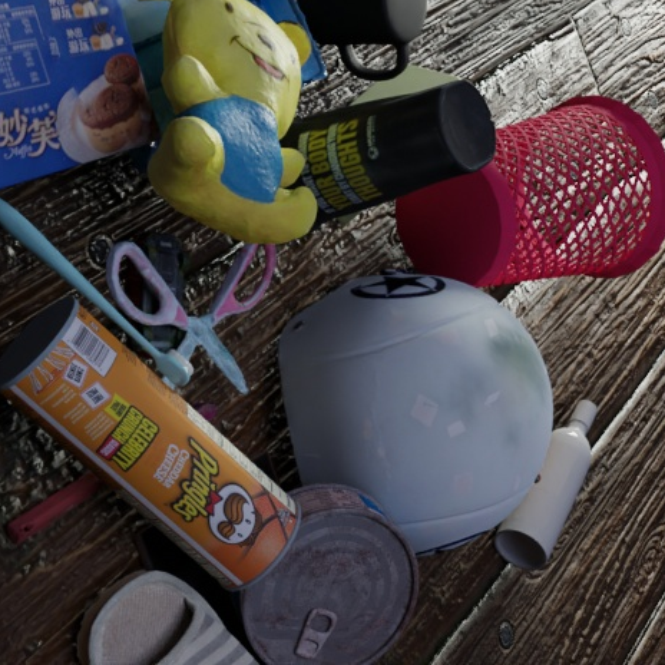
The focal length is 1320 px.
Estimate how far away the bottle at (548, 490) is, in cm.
127.0
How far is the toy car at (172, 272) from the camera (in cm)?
93.7
